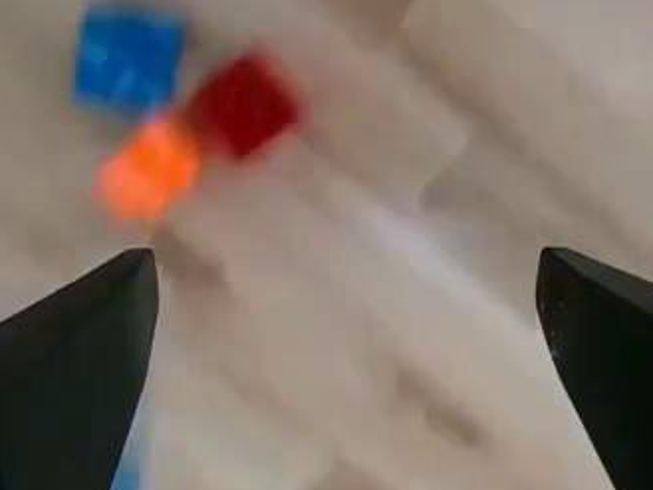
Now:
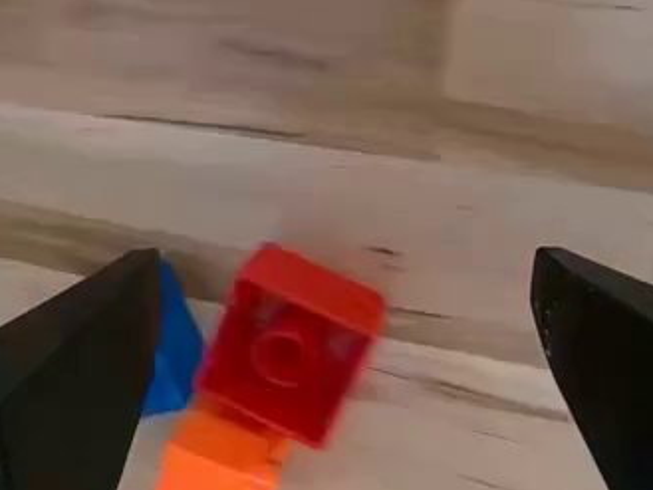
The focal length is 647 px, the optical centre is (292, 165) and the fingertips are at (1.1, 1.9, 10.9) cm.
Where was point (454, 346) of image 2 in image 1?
[326, 155]
